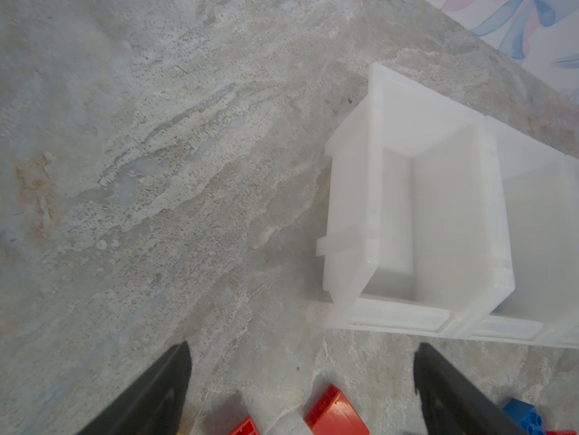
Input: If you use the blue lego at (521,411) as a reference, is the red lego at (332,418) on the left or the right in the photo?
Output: Left.
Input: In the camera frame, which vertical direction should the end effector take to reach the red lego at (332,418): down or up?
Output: Down.
